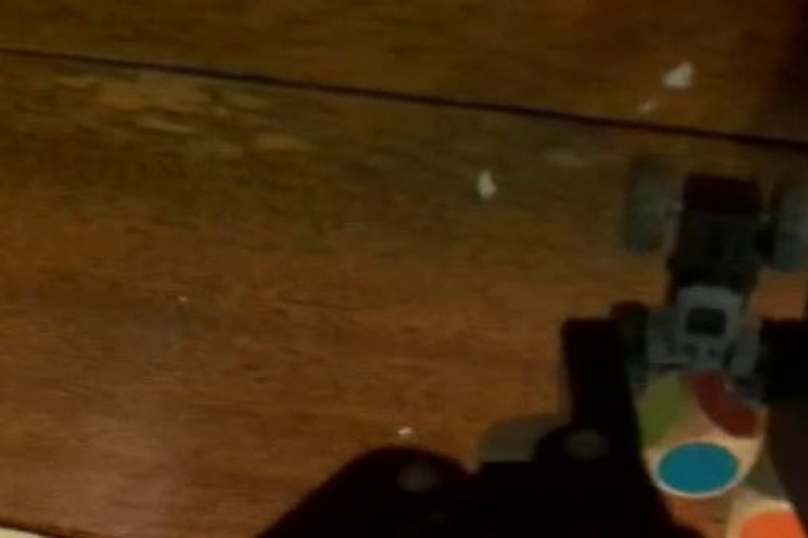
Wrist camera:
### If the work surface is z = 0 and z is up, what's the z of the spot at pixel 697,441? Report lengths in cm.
Around 1.9cm

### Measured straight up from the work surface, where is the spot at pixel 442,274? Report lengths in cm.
Around 0.0cm

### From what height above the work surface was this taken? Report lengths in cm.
Around 16.6cm

